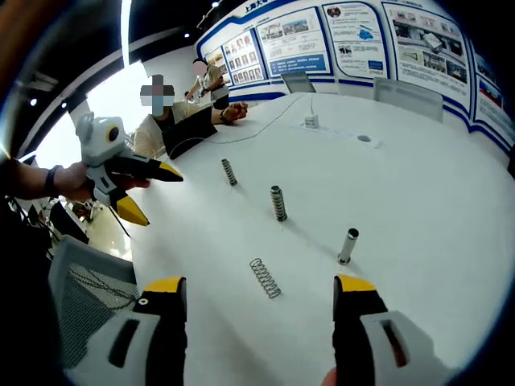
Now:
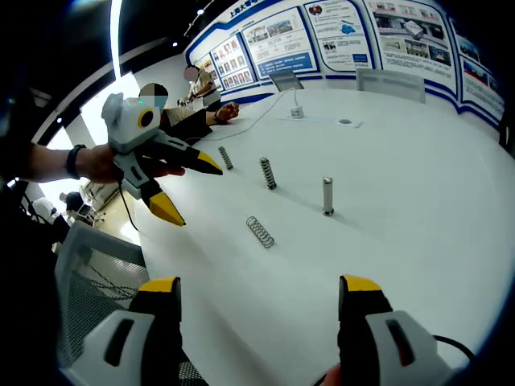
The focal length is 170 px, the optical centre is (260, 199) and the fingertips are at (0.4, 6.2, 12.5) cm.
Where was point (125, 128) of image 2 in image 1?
[96, 143]
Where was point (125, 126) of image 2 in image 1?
[95, 141]
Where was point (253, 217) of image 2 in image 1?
[258, 259]
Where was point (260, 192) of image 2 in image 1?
[267, 223]
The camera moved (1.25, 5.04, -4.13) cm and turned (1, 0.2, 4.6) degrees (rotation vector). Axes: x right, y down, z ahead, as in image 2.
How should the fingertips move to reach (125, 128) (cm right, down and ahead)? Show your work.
Match in image 1: (96, 143)
Lens distortion: too large to triangulate
Estimated depth ≈ 13.9 cm
Right of the camera ≈ -15.9 cm
Down from the camera ≈ -8.4 cm
Offset = (right, down, depth) - fingertips = (-15.9, -8.4, 13.9) - (0.4, 6.2, 12.5) = (-16.3, -14.6, 1.4) cm
Would closing now pinch that exact spot? no
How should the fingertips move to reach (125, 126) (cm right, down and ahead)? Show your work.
Match in image 1: (95, 141)
Lens distortion: too large to triangulate
Estimated depth ≈ 13.7 cm
Right of the camera ≈ -15.9 cm
Down from the camera ≈ -8.6 cm
Offset = (right, down, depth) - fingertips = (-15.9, -8.6, 13.7) - (0.4, 6.2, 12.5) = (-16.3, -14.8, 1.2) cm
Would closing now pinch that exact spot? no
